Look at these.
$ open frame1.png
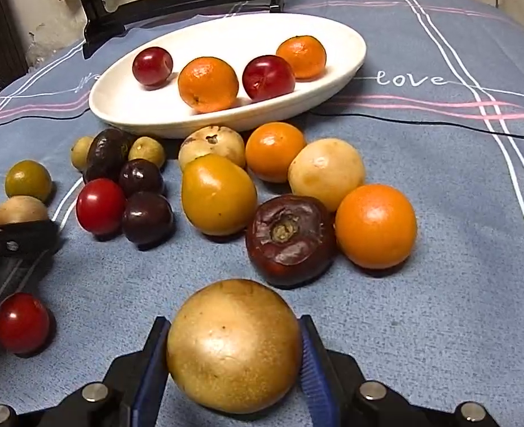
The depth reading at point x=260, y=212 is sixteen centimetres.
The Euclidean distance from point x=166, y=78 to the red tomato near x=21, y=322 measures twenty-seven centimetres.
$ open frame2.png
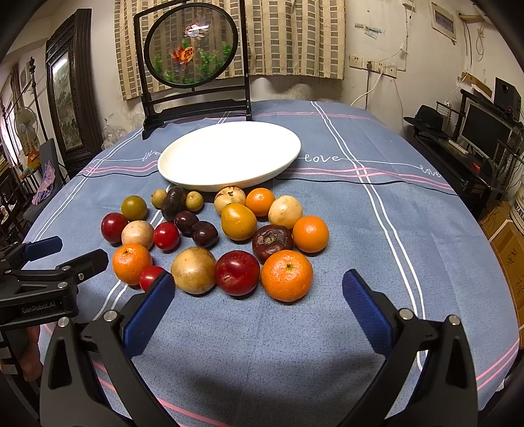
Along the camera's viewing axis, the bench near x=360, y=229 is twenty-two centimetres out.
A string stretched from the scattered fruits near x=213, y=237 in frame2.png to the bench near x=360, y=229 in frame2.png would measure seventeen centimetres.
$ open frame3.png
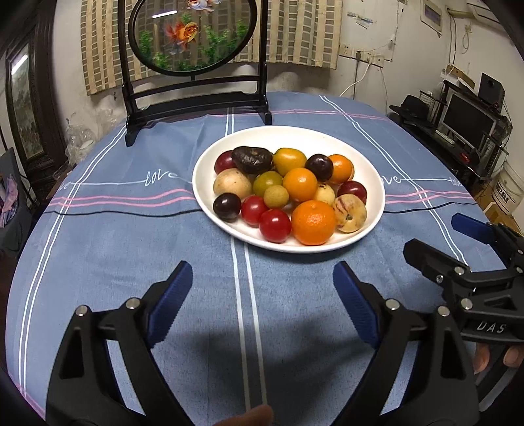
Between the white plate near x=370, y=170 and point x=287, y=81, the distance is ninety-seven centimetres.
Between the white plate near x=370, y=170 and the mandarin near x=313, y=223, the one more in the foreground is the mandarin.
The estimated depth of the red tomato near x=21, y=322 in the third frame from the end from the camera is thirteen centimetres.
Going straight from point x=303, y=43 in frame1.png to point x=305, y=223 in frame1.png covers nineteen centimetres.
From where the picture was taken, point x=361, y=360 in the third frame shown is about twelve centimetres away.
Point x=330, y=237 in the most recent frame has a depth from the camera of nineteen centimetres.
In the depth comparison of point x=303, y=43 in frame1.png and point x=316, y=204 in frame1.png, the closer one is point x=316, y=204 in frame1.png.
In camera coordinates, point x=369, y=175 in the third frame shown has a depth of twenty-six centimetres.
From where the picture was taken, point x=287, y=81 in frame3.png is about ninety-eight centimetres away.
